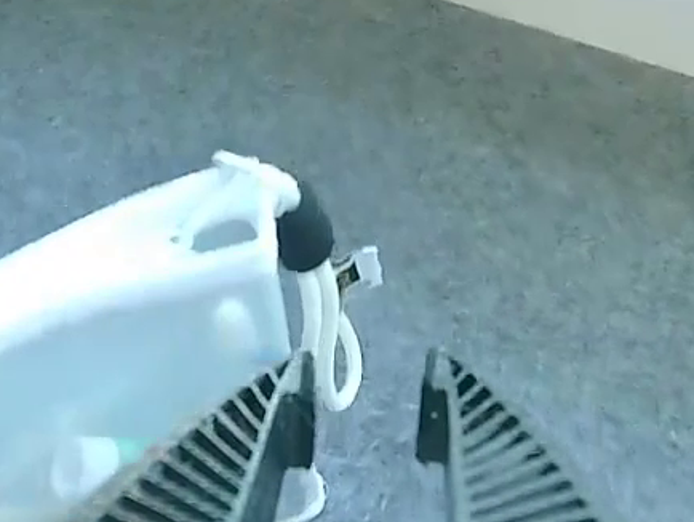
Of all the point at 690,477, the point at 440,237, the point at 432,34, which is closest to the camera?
the point at 690,477

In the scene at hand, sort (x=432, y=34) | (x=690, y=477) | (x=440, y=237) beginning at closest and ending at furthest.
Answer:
(x=690, y=477) < (x=440, y=237) < (x=432, y=34)

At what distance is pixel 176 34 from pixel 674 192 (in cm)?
33.3

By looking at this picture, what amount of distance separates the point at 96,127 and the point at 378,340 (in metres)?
0.223

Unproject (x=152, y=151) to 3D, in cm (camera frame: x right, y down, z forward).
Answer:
(-11.7, -6.6, 43.6)

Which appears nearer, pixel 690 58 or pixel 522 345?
pixel 522 345

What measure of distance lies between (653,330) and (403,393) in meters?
0.130

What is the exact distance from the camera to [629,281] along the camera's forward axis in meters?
0.378

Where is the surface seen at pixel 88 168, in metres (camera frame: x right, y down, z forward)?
(-0.153, -0.055, 0.430)

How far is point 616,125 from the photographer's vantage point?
43.5 centimetres

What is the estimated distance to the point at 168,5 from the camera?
0.503 meters

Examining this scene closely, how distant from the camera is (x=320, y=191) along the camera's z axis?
0.419 metres

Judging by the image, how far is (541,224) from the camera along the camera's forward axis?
1.312 feet

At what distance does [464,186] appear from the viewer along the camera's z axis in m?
0.417

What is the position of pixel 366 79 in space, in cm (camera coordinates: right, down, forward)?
(1.3, -11.8, 46.5)

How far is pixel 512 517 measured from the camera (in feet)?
0.295

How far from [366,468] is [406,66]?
262mm

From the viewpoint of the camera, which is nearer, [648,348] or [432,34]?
[648,348]

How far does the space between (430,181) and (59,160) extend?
0.221 m

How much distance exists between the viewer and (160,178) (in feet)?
1.395

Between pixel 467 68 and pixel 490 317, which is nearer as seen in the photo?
pixel 490 317

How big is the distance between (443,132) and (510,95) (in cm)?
5.4

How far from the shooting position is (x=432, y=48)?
479mm
